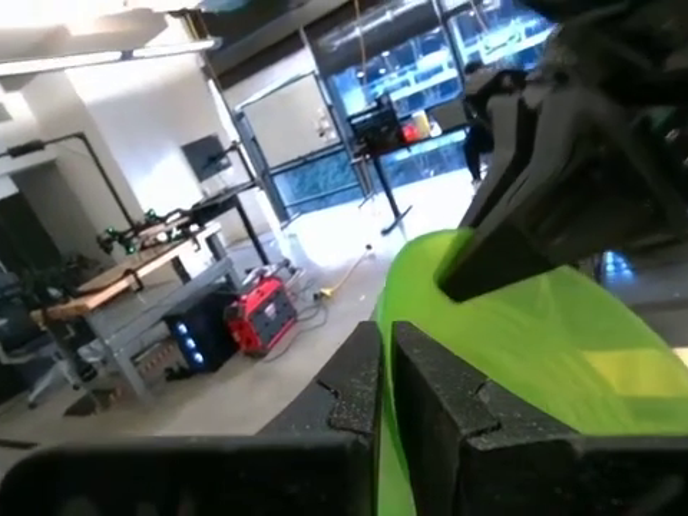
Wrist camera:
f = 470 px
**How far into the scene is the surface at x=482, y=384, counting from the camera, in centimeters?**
around 7.3 centimeters

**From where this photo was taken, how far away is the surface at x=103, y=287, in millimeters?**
around 2854 millimeters

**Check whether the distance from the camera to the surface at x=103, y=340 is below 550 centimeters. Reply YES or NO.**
YES

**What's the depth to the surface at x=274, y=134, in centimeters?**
around 515.0 centimeters

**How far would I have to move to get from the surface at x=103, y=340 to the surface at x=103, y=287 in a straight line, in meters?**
around 0.353 meters

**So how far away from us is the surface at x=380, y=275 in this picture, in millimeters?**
around 3539 millimeters

